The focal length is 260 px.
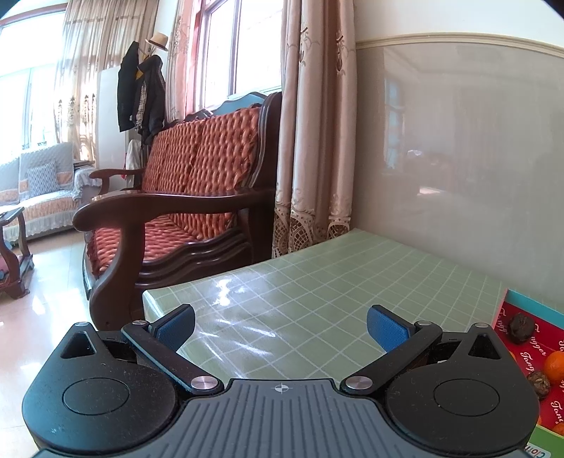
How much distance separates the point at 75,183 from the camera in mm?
1712

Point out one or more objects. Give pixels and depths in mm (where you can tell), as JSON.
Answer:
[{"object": "curtain", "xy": [314, 141], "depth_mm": 612}, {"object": "orange fruit", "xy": [554, 366]}]

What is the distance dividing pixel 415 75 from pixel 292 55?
0.317 meters

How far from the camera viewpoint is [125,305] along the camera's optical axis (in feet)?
1.840

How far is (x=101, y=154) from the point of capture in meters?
2.141

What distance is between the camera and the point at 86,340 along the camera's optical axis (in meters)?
0.072

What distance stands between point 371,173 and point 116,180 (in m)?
1.941

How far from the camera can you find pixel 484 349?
0.070 m

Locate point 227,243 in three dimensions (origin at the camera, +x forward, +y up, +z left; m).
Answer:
(0.772, -0.002, 0.162)

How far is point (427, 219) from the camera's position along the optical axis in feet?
1.816

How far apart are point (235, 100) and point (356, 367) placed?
103.8 cm

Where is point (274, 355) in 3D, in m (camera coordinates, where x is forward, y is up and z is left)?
(0.251, -0.114, 0.007)

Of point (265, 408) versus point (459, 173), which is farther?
point (459, 173)

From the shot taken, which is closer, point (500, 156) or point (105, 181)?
point (500, 156)

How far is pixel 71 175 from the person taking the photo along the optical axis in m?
2.003

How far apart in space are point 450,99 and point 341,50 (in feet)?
0.981

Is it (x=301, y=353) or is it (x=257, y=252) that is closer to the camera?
(x=301, y=353)

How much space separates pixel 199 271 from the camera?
2.283ft
